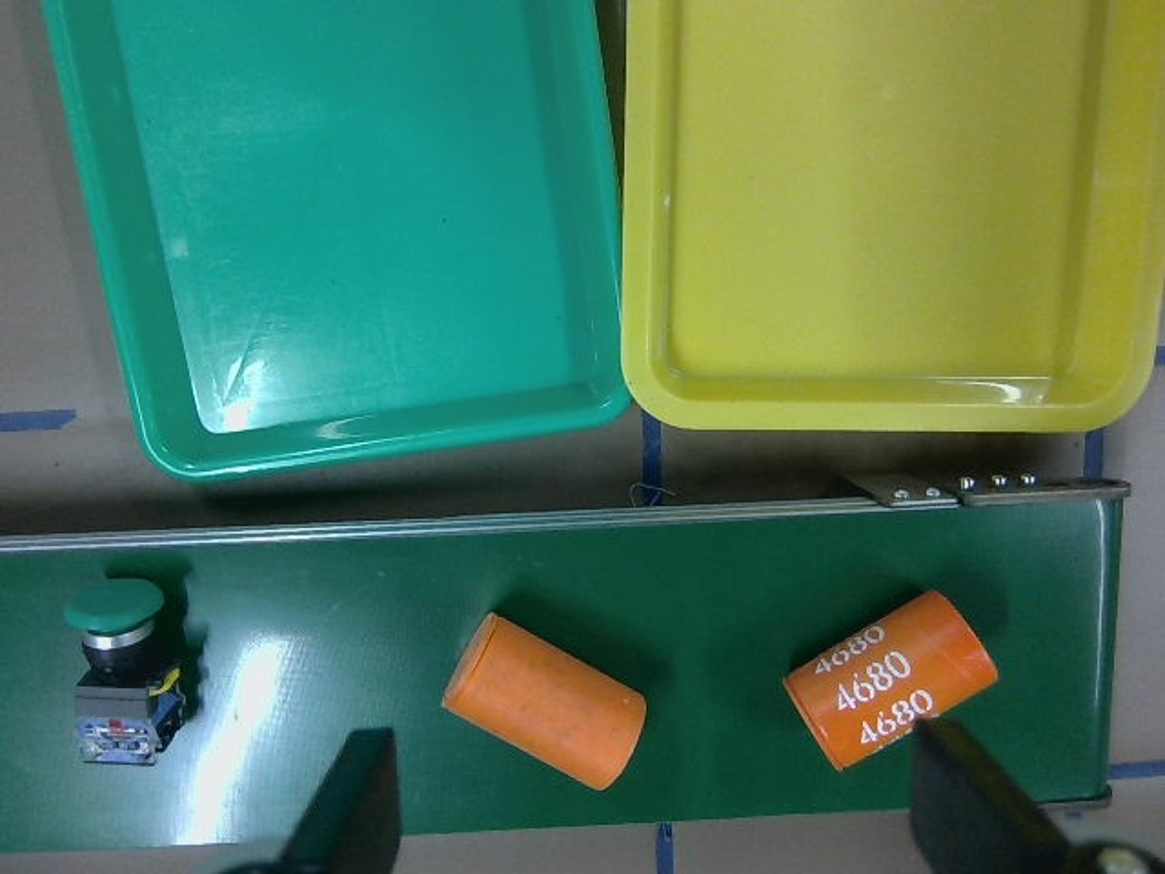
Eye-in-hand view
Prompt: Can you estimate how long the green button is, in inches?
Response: In real life, the green button is about 1.6 inches long.

